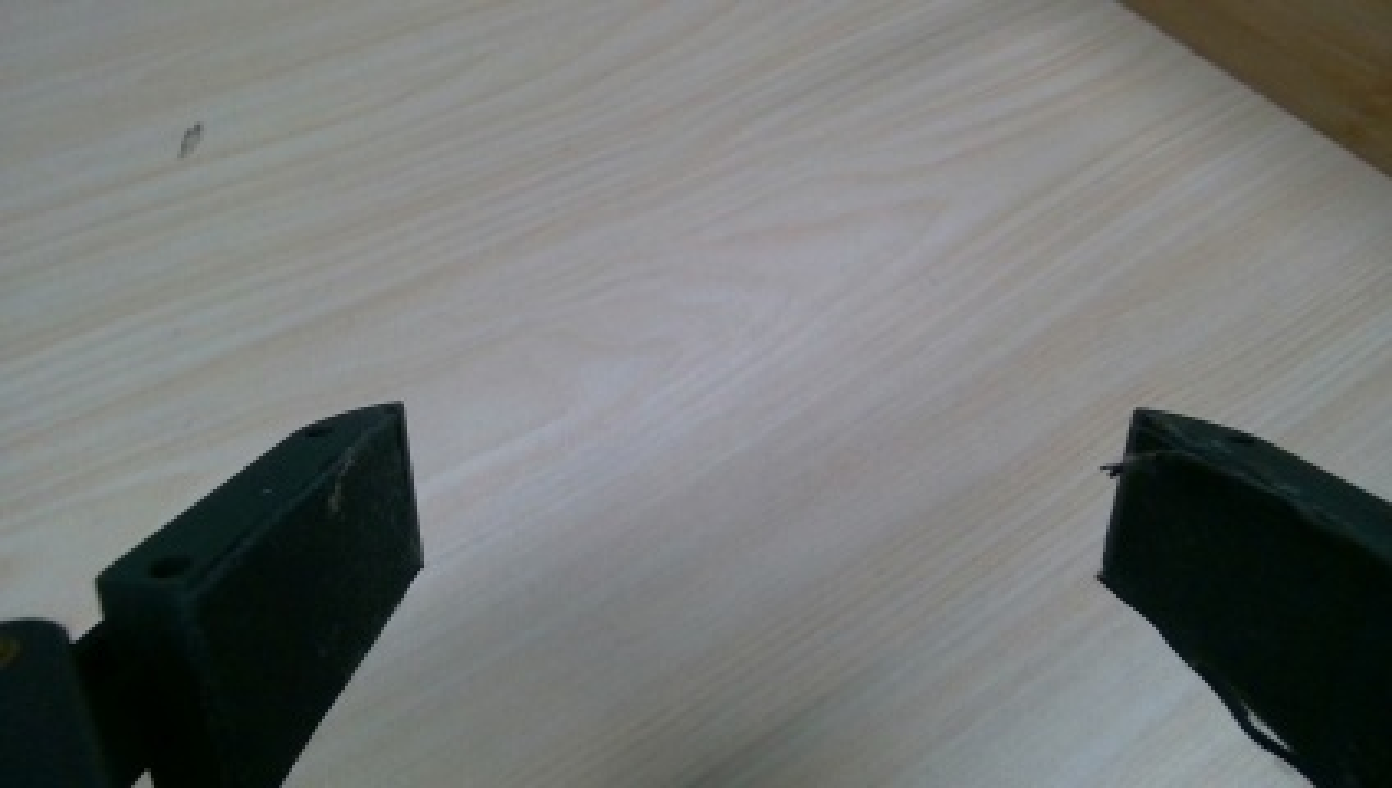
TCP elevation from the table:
0.053 m.
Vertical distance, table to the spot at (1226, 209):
0.000 m.
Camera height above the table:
0.154 m.
